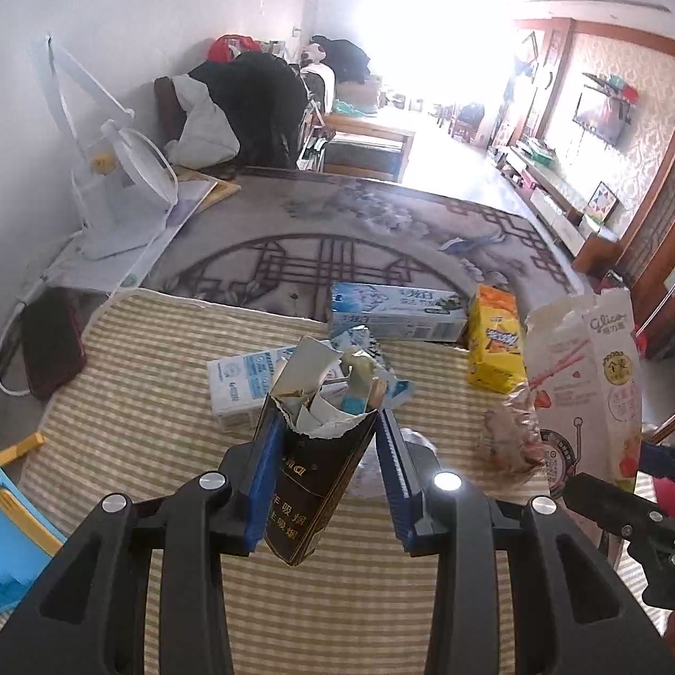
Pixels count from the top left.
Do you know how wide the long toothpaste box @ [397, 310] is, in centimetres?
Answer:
5.8 cm
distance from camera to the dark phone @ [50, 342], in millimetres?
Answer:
279 mm
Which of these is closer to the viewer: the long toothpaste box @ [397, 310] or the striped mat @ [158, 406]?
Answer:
the striped mat
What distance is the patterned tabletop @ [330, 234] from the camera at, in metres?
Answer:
0.473 m
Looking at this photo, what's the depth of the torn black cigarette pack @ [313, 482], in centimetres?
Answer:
11.0 cm
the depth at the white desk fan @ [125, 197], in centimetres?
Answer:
38.4 cm
